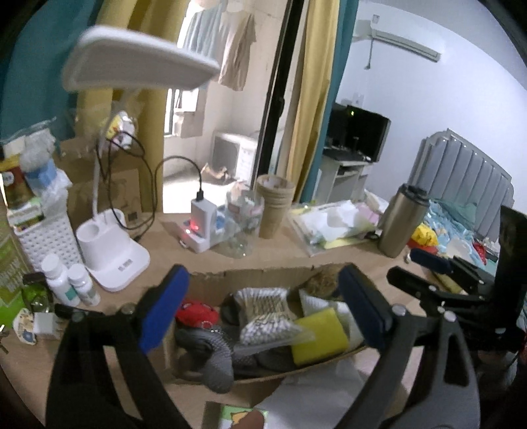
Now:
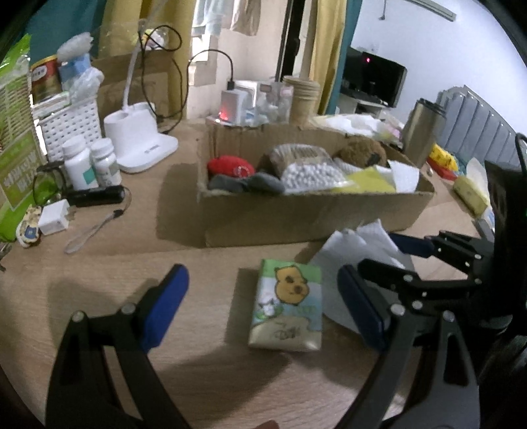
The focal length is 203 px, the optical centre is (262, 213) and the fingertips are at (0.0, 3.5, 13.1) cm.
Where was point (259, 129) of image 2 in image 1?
[222, 275]
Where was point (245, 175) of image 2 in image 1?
[208, 328]
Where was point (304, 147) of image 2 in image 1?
[265, 294]
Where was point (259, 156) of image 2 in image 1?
[223, 296]
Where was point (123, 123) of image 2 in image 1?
[94, 242]
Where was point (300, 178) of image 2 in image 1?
[257, 336]
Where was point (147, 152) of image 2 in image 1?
[121, 269]
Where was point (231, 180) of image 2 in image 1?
[195, 335]
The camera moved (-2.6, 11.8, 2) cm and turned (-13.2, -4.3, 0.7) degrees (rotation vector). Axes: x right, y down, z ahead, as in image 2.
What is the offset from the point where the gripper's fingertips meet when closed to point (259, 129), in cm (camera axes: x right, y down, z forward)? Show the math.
In image 1: (222, 275)
Lens distortion: too large to triangulate
Depth ≈ 22.1 cm
Right of the camera ≈ -0.3 cm
Down from the camera ≈ -9.8 cm
From the fingertips = (right, down, depth) - fingertips = (-0.3, -9.8, 22.1) - (0.0, 3.5, 13.1) = (-0.3, -13.3, 9.0) cm
Would the fingertips close on that exact spot? no
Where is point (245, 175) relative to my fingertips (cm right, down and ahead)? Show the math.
In image 1: (208, 328)
Lens distortion: too large to triangulate
Depth ≈ 20.3 cm
Right of the camera = (x - centre x) · depth / focal length = (245 - 262) · 20.3 / 203 = -1.7 cm
Down from the camera = (y - centre y) · depth / focal length = (175 - 213) · 20.3 / 203 = -3.8 cm
From the fingertips = (right, down, depth) - fingertips = (-1.7, -3.8, 20.3) - (0.0, 3.5, 13.1) = (-1.7, -7.3, 7.2) cm
Would the fingertips close on that exact spot? no
